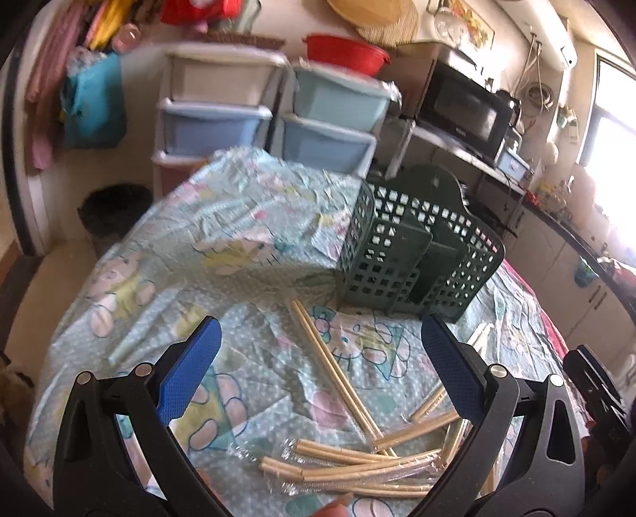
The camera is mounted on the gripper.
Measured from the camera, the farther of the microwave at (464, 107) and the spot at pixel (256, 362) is the microwave at (464, 107).
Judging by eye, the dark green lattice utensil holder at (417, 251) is 0.22 m from the camera.
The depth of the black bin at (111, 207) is 0.68 m.
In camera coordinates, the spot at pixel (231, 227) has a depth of 0.31 m.
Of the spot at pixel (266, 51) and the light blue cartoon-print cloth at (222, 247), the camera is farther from the spot at pixel (266, 51).
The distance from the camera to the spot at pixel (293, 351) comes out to 0.19 m.
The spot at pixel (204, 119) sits 0.53 m from the camera.
